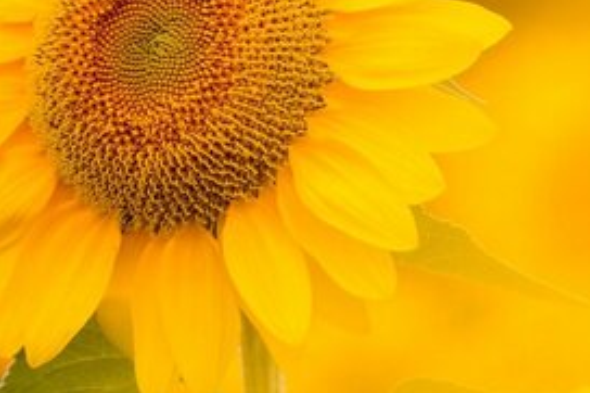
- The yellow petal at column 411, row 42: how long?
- 49 millimetres
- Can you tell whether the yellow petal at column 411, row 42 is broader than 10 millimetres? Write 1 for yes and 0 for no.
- 1
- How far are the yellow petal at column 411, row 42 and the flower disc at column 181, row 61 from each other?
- 83 millimetres
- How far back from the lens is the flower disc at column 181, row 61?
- 938 millimetres
